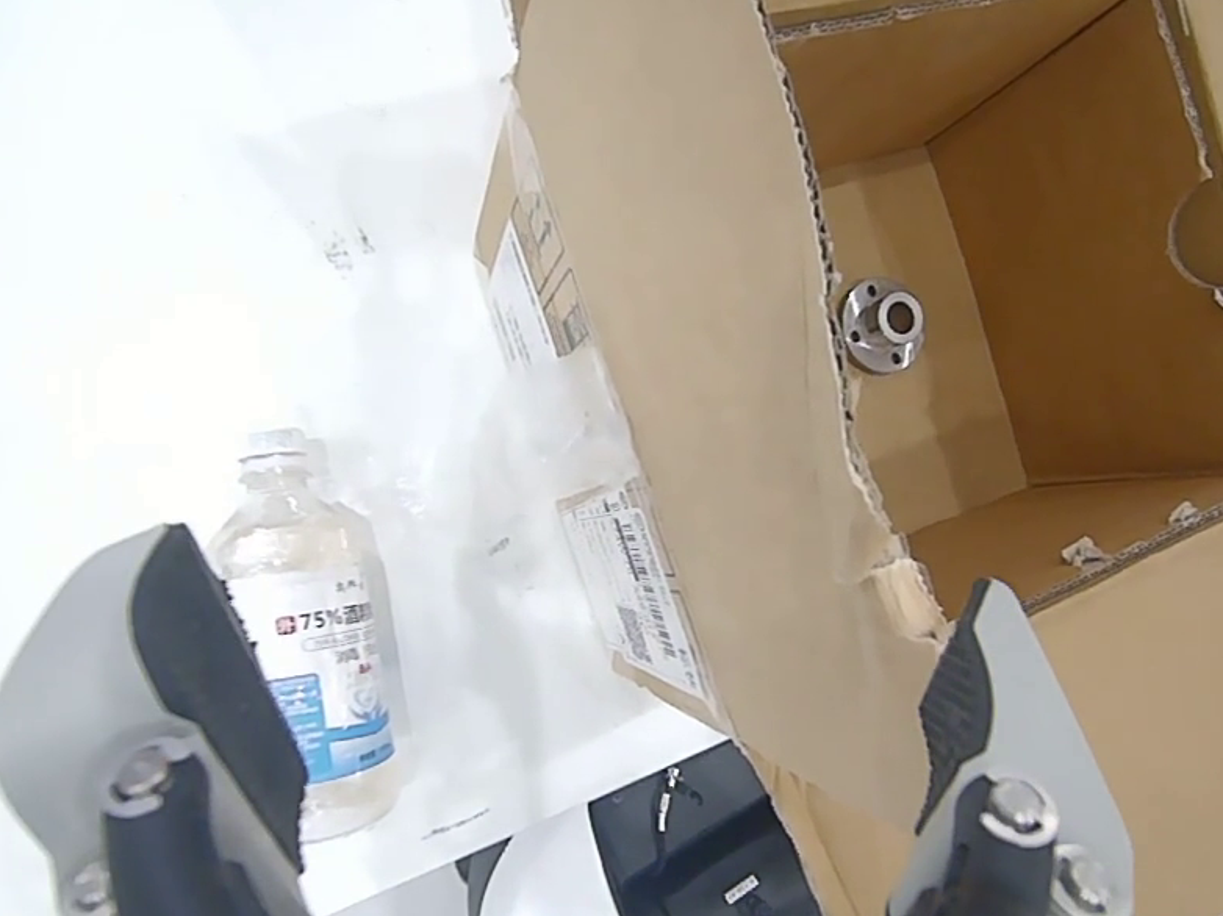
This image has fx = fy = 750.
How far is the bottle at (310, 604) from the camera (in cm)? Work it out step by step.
Actual size ≈ 17.8 cm
Edge pixels: (255, 435), (379, 816)
Size in the image = √((379 − 255)² + (816 − 435)²) = 401 px
Depth = focal length × actual size / size in the image = 750 × 17.8 / 401 = 33.3 cm
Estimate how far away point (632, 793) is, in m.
0.823
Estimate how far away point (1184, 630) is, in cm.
29.1
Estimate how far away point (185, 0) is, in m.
0.349
